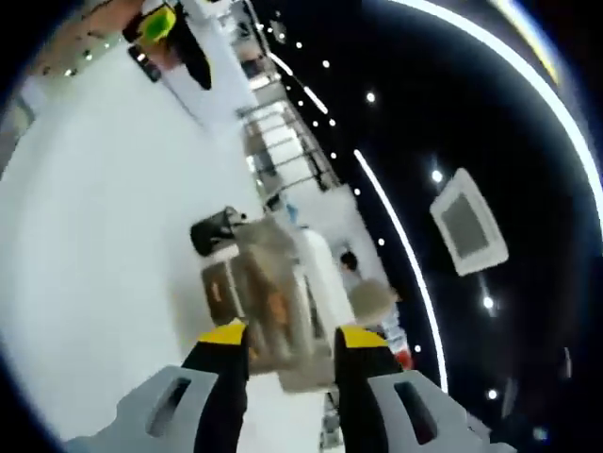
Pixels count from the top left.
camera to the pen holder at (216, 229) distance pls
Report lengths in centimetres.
Around 38.3cm.
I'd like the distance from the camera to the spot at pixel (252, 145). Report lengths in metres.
I'd estimate 5.121m.
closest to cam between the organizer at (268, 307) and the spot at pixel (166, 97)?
the organizer at (268, 307)
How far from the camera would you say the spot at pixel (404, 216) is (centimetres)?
Roughly 320.1cm.
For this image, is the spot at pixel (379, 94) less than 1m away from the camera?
No.
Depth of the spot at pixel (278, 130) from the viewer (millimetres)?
5203mm or so.
